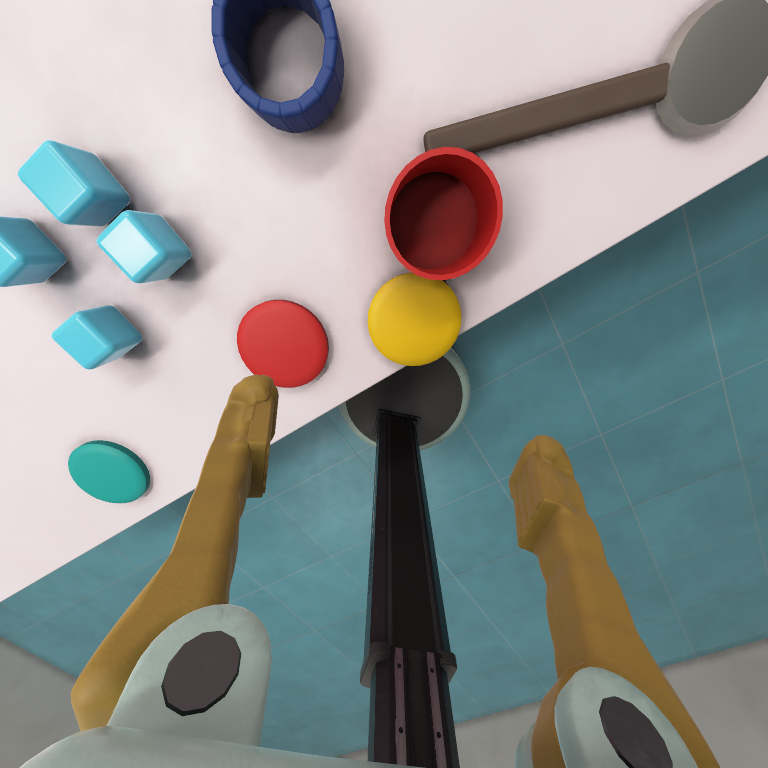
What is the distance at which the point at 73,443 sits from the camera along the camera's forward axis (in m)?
0.30

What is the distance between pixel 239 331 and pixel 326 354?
2.70 inches

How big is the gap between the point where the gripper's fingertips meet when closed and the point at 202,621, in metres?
0.09

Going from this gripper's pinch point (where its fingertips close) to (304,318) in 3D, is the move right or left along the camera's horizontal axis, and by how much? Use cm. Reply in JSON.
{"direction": "left", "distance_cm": 6.7}

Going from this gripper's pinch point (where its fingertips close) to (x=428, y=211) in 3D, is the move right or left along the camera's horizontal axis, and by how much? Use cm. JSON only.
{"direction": "right", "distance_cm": 2.4}

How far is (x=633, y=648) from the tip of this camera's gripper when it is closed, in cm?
8.9

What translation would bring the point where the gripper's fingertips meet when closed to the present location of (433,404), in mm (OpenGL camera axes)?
(151, -44, -873)

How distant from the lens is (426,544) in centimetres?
59.3

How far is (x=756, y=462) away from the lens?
4.346ft

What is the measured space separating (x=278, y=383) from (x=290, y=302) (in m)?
0.07

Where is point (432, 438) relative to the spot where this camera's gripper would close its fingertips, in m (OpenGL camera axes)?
(0.155, -0.161, -0.925)

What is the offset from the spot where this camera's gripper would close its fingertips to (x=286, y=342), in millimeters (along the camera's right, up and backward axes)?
(-83, 54, -114)

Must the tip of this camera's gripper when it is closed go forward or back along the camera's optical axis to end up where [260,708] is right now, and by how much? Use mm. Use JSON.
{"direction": "back", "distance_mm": 92}

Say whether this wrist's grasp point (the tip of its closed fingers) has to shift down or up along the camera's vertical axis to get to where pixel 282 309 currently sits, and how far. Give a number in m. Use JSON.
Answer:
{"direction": "up", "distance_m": 0.077}

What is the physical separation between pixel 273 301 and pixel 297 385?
0.07 metres

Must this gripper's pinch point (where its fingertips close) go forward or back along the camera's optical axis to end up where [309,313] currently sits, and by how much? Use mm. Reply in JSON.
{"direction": "forward", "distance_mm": 107}

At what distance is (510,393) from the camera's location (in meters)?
1.21

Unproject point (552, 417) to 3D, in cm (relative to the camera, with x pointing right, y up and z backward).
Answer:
(66.4, -13.2, -125.0)

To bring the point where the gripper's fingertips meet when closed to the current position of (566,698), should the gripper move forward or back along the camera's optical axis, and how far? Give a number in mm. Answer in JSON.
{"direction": "back", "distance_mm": 83}

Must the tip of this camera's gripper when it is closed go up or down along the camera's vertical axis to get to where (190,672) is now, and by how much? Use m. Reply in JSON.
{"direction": "down", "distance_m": 0.018}
